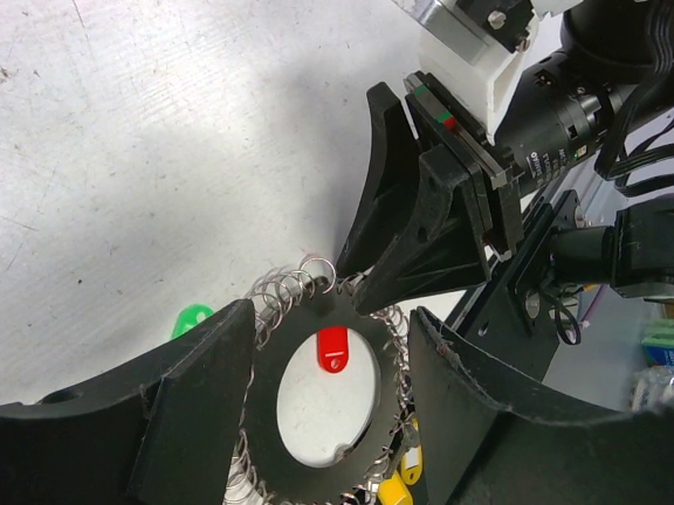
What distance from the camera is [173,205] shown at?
23.1 cm

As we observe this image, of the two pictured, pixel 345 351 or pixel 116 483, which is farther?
pixel 345 351

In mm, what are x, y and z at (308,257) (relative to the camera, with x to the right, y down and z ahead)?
(-18, 3, 286)

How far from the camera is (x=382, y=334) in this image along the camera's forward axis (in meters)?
0.320

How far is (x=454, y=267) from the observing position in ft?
0.816

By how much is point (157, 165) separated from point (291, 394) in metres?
0.148

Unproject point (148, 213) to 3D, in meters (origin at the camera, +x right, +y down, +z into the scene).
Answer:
(-0.091, -0.019, 0.222)

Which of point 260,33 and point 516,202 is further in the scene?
point 260,33

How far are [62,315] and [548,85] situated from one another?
0.781ft

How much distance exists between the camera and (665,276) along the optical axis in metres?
0.407

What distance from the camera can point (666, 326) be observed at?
0.724 meters

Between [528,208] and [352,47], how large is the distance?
0.926ft

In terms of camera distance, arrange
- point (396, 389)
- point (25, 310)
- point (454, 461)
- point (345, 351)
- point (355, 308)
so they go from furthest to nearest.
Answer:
point (396, 389) > point (345, 351) > point (355, 308) > point (25, 310) > point (454, 461)

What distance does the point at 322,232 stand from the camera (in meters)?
0.295

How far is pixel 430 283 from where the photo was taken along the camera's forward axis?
0.256 metres

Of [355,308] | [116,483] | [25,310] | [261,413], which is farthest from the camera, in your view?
[355,308]

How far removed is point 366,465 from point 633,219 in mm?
338

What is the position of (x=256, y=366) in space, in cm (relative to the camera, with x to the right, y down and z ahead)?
(-4.4, 6.3, 25.5)

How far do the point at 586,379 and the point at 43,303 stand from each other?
59.7 cm

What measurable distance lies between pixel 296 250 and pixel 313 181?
46 millimetres

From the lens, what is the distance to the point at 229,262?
0.820ft

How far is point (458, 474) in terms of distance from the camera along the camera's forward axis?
0.268 ft

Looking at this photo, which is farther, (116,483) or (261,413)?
(261,413)
